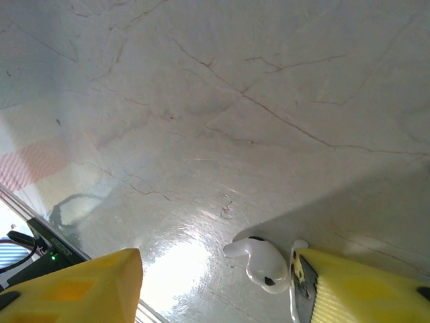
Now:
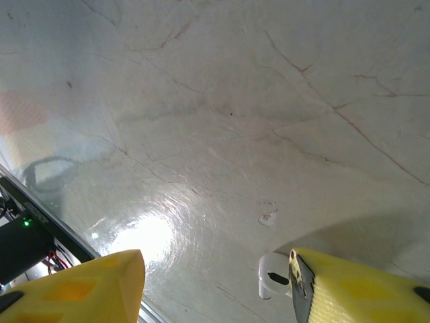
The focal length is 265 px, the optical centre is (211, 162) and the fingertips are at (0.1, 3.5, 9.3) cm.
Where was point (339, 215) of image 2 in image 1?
[280, 194]
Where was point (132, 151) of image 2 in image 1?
[113, 170]
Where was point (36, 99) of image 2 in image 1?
[40, 140]
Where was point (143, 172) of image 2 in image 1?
[126, 188]
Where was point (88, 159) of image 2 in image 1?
[86, 187]
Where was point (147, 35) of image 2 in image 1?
[98, 64]
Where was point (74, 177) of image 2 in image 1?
[81, 207]
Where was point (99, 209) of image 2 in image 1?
[105, 233]
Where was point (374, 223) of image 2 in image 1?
[309, 196]
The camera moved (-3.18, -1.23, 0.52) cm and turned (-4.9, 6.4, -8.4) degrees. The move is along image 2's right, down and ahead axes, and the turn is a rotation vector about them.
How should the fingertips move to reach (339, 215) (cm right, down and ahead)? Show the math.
Same point in image 1: (280, 194)
Lens distortion: small
Corrected for the turn = (280, 194) rotated by (4.9, -6.4, 8.4) degrees = (245, 178)
Shift in x = 245 - 339 = -94 px
Pixels from centre = 245 - 211 = 34 px
Depth = (focal length * move right - pixels from centre * move ahead) / shift = (265 * (-3.18) - 34 * 0.52) / (-94) = (-842.7 - 17.68) / (-94) = -860.38 / (-94) = 9.2 cm
Right of the camera = (x - centre x) * depth / focal length = (339 - 211) * 9.2 / 265 = 4.4 cm
Down from the camera = (y - centre y) * depth / focal length = (215 - 162) * 9.2 / 265 = 1.8 cm
Offset = (right, down, depth) - fingertips = (4.4, 1.8, 9.2) - (0.1, 3.5, 9.3) = (4.3, -1.7, -0.1) cm
Would the fingertips close on that exact spot? maybe
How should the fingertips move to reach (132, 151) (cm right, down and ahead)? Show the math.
Same point in image 1: (113, 170)
Lens distortion: small
Corrected for the turn = (113, 170) rotated by (4.9, -6.4, 8.4) degrees = (79, 130)
Shift in x = 79 - 132 = -53 px
Pixels from centre = 79 - 211 = -132 px
Depth = (focal length * move right - pixels from centre * move ahead) / shift = (265 * (-3.18) - (-132) * 0.52) / (-53) = (-842.7 - (-68.64)) / (-53) = -774.06 / (-53) = 14.6 cm
Right of the camera = (x - centre x) * depth / focal length = (132 - 211) * 14.6 / 265 = -4.4 cm
Down from the camera = (y - centre y) * depth / focal length = (151 - 162) * 14.6 / 265 = -0.6 cm
Offset = (right, down, depth) - fingertips = (-4.4, -0.6, 14.6) - (0.1, 3.5, 9.3) = (-4.5, -4.1, 5.3) cm
Would the fingertips close on that exact spot? no
